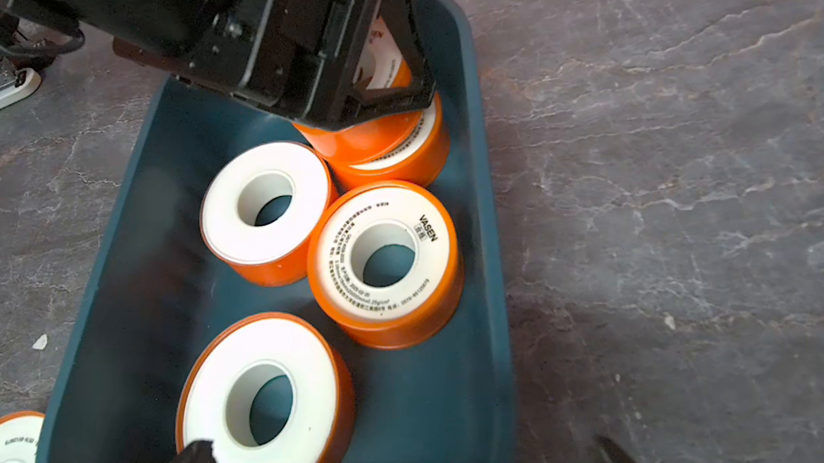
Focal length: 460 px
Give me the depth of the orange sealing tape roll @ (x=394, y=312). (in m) 0.194 m
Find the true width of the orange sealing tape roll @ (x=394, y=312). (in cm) 6.8 cm
